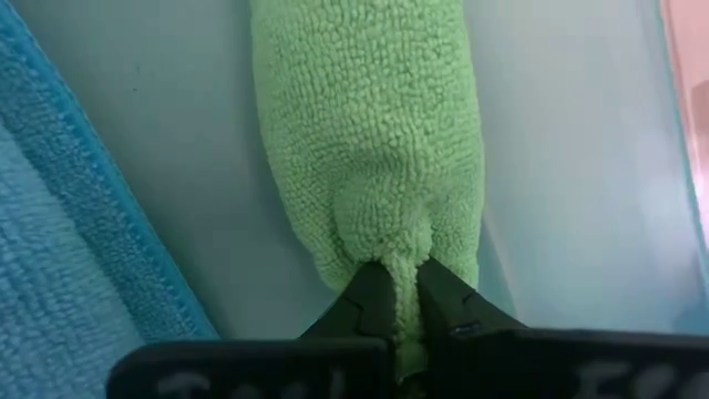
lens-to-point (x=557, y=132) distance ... 14.4 centimeters
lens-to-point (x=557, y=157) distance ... 14.6 centimeters
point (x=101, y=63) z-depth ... 9.9 centimeters
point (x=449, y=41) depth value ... 9.9 centimeters
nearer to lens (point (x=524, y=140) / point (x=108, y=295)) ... point (x=108, y=295)
